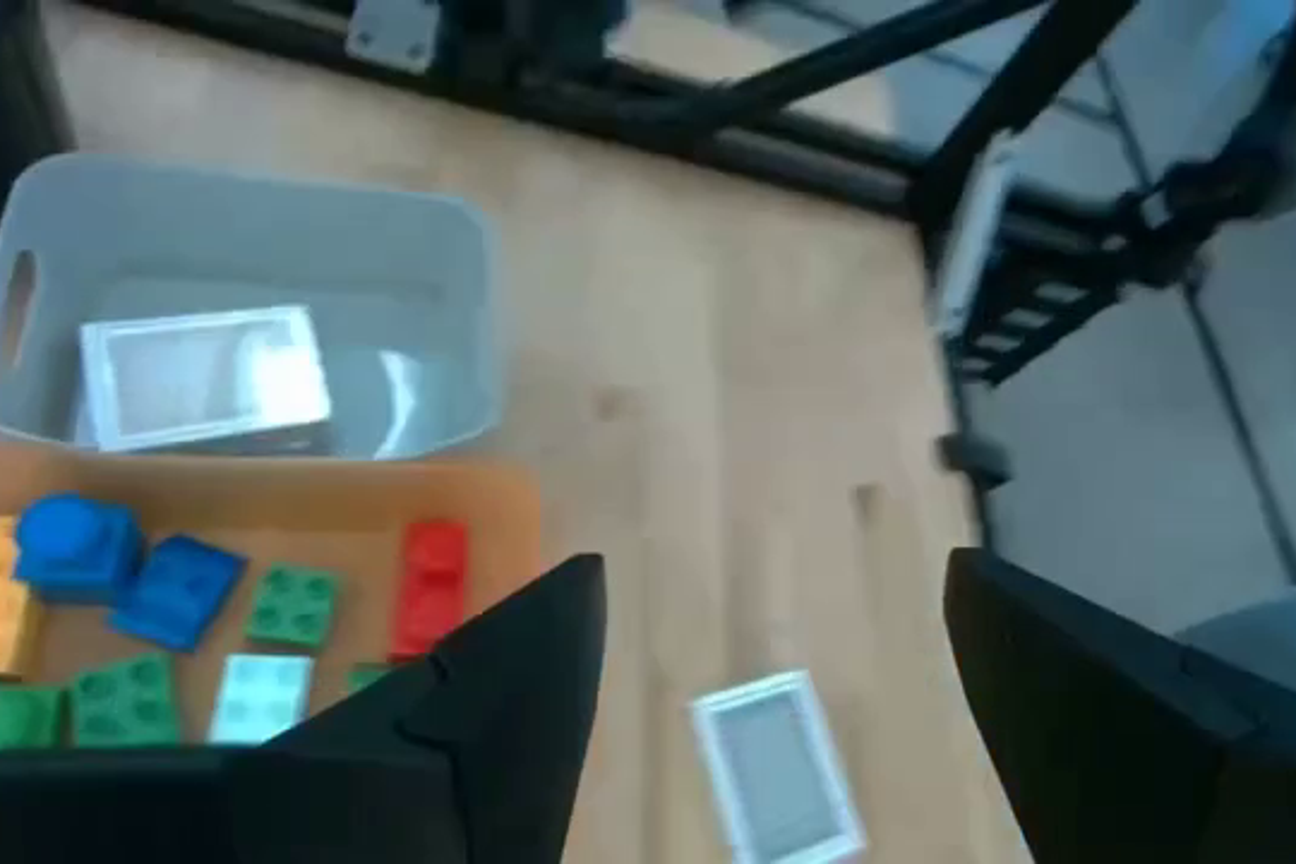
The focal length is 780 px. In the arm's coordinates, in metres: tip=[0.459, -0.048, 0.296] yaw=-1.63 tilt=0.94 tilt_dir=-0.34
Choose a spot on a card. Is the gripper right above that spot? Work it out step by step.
Card: pixel (200, 380)
Where the gripper would land: (488, 803)
Gap right in the picture ≈ -0.157 m
Gap up in the picture ≈ 0.163 m
Picture right, in the arm's axes = (cos(yaw), sin(yaw)) = (cos(-1.63), sin(-1.63)) = (-0.059, -0.998)
Picture up, in the arm's axes = (-sin(yaw), cos(yaw)) = (0.998, -0.059)
Move = gap right × picture right + gap up × picture up = -0.157 × (-0.059, -0.998) + 0.163 × (0.998, -0.059) = (0.172, 0.147) m
New position = tip + move = (0.459, -0.048) + (0.172, 0.147) = (0.631, 0.099) m
Distance to move = √(0.172² + 0.147²) = 0.226 m
Lined up (within 0.02 m)? 0.226 ≥ 0.02, so no
